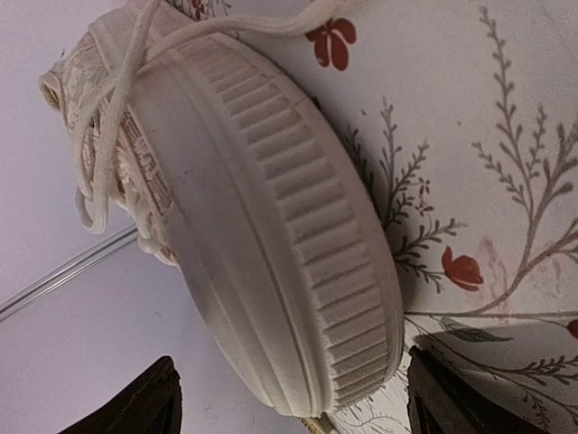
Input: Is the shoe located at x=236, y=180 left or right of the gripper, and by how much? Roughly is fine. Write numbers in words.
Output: Left: twelve millimetres.
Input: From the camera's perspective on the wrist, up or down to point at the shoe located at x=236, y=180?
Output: Up.
